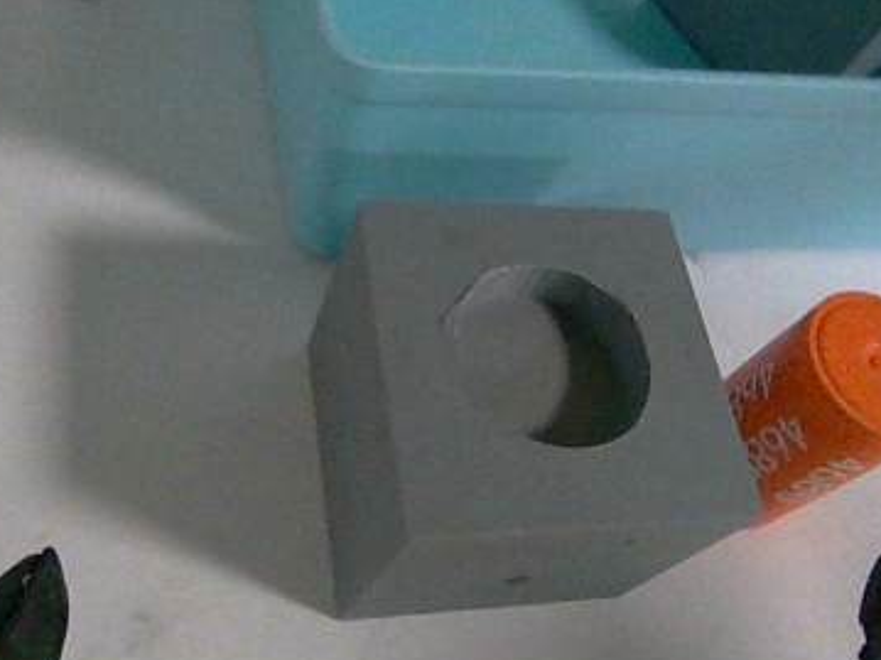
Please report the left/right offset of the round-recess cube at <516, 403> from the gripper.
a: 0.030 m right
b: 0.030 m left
a
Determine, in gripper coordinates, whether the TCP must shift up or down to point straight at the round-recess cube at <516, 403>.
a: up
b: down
b
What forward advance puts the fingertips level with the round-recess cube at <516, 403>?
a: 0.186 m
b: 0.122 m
b
